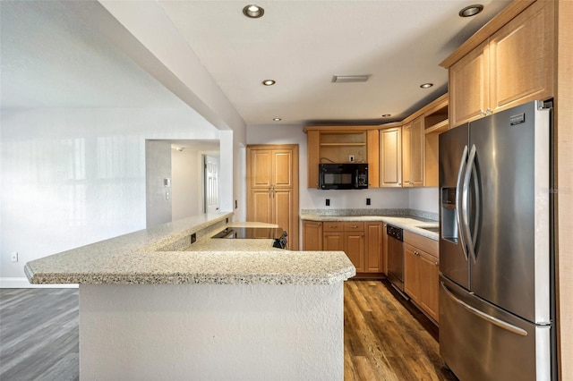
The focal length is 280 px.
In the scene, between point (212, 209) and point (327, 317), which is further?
point (212, 209)

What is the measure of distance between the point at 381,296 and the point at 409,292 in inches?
14.9

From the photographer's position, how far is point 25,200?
3.74 meters

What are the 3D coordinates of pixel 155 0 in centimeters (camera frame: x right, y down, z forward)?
(-69, -100, 149)

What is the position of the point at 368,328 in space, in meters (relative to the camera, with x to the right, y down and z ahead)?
(0.75, 1.26, 2.58)

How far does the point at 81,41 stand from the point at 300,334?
238cm

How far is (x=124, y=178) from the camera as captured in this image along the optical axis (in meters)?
3.73

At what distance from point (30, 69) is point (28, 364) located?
7.86 feet

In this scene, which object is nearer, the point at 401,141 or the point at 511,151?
the point at 511,151

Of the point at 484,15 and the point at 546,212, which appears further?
the point at 484,15

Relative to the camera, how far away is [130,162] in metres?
3.74

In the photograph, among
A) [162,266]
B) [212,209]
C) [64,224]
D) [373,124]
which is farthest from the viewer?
[212,209]

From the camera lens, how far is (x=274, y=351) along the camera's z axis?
109cm

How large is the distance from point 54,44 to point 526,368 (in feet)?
11.2

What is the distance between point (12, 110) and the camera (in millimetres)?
3709

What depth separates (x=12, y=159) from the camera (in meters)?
3.73

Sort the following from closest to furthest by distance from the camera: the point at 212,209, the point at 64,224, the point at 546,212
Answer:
the point at 546,212 → the point at 64,224 → the point at 212,209

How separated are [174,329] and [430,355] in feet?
6.58

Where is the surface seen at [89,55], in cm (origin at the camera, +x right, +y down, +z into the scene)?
(-154, -106, 223)

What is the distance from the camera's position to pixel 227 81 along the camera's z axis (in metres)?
2.74

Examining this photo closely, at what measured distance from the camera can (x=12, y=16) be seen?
1721 mm

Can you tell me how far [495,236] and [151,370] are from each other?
166 centimetres

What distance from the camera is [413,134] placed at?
3.66 meters
